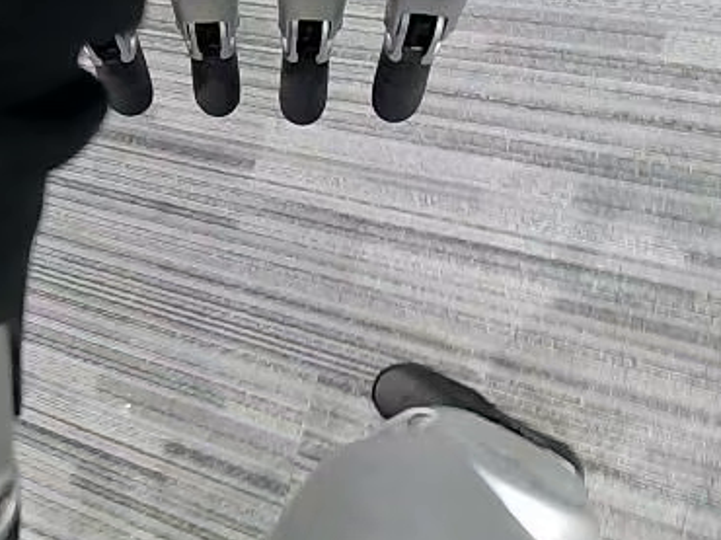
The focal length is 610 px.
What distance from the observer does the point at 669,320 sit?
0.570 m

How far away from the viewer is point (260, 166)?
628mm

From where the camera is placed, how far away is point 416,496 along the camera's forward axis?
10.04 inches

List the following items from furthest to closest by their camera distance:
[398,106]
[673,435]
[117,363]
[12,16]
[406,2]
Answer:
[117,363] > [673,435] > [398,106] > [406,2] > [12,16]

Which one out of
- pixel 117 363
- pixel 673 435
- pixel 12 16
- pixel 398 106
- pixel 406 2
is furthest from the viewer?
pixel 117 363

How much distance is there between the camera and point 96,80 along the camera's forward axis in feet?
0.241

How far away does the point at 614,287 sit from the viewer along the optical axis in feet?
1.892

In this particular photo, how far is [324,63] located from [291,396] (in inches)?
18.49

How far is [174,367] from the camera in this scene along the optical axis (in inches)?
24.32

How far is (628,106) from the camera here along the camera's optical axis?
1.946 feet

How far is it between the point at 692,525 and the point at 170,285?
504 millimetres

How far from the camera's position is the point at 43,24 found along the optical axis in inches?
2.31

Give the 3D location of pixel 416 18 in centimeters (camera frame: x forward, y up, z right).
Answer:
(14.1, 5.6, 1.2)

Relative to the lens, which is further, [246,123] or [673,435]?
[246,123]

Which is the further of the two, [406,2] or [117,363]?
[117,363]

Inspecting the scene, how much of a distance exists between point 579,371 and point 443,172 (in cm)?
21.2

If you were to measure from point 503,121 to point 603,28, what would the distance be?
0.390 feet

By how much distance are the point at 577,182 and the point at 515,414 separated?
0.700 ft

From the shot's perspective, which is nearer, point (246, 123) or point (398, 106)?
point (398, 106)

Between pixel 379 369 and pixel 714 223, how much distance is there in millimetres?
307

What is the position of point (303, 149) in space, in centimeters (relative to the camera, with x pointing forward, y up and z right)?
(62.4, 12.4, -5.9)

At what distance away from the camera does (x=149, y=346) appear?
2.048 feet

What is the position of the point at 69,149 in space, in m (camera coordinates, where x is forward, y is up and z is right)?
(0.070, 0.015, -0.035)
